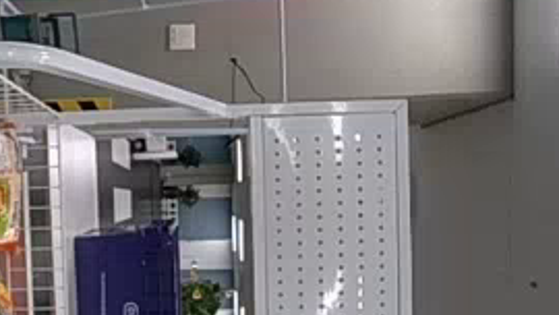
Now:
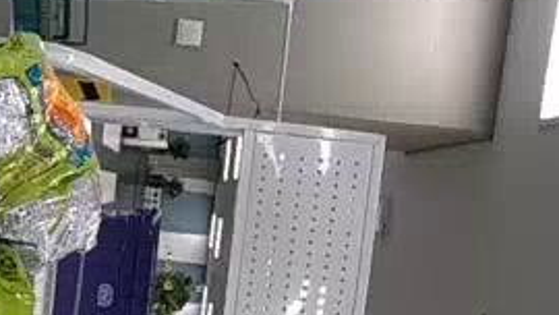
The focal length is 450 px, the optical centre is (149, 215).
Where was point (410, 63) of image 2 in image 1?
[414, 32]
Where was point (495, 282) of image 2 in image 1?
[541, 247]
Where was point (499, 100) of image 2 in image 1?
[515, 56]
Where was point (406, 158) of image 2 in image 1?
[425, 131]
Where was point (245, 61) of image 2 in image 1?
[242, 55]
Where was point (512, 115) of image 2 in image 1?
[531, 68]
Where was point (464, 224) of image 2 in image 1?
[497, 191]
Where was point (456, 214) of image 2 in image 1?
[486, 181]
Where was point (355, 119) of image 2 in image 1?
[364, 98]
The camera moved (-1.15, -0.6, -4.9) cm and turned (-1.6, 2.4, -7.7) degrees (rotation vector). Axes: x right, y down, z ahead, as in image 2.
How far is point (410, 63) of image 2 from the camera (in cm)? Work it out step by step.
Same point in image 1: (414, 32)
Lens distortion: small
Without the rotation = (414, 32) rotated by (1.6, -2.4, 7.7) degrees = (414, 58)
Shift in y = 58 - 63 = -5 px, too small to triangulate
Estimated depth ~ 219.1 cm
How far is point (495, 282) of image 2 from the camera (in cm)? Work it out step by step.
Same point in image 1: (541, 247)
Lens distortion: too large to triangulate
Estimated depth ~ 205.9 cm
